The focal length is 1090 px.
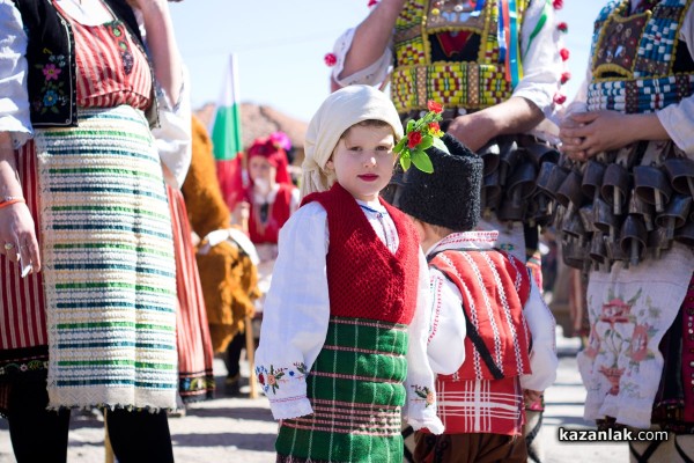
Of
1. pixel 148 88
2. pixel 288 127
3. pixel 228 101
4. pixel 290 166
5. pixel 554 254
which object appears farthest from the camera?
pixel 288 127

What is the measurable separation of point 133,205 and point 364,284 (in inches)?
34.2

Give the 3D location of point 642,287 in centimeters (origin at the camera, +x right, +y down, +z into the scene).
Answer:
(108, 20, 395)

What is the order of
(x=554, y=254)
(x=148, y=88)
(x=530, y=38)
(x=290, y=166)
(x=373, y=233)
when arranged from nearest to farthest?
(x=373, y=233), (x=148, y=88), (x=530, y=38), (x=290, y=166), (x=554, y=254)

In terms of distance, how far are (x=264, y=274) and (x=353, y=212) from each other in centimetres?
685

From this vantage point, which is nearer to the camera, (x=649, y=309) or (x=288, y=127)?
(x=649, y=309)

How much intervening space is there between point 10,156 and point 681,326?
2.33m

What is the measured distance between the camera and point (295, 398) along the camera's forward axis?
2.75 meters

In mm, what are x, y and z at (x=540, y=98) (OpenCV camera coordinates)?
(761, -520, 4266)

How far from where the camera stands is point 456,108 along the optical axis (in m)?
4.32

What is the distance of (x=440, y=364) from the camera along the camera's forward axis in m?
3.46

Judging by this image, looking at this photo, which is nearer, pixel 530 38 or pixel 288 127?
pixel 530 38

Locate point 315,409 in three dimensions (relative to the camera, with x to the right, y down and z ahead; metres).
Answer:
(-0.08, 0.47, 2.86)

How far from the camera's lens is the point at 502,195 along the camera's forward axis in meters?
4.30

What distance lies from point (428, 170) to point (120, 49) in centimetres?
110

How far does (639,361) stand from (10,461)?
289cm

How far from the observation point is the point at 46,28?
328cm

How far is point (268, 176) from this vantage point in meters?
10.5

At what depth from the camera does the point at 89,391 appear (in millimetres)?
3184

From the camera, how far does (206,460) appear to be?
5.51m

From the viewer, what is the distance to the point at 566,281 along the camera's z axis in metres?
16.5

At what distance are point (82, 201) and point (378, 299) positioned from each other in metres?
0.99
